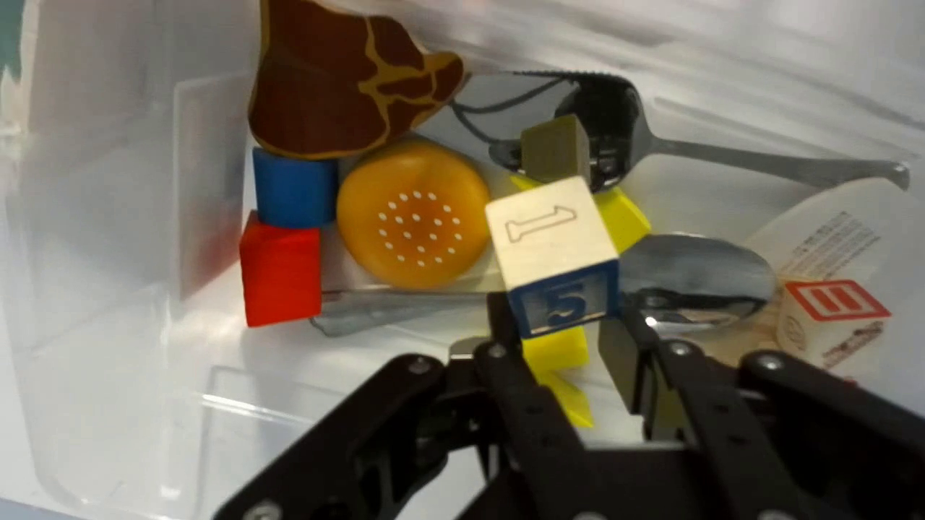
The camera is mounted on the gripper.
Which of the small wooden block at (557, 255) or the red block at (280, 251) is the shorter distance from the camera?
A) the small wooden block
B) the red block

A) the small wooden block

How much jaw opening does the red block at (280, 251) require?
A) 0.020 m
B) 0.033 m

B) 0.033 m

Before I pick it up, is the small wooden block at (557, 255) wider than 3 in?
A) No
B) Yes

A) No

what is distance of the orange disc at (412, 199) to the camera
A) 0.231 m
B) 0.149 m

A) 0.231 m

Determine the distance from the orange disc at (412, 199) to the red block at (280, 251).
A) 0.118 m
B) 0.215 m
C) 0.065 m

C) 0.065 m

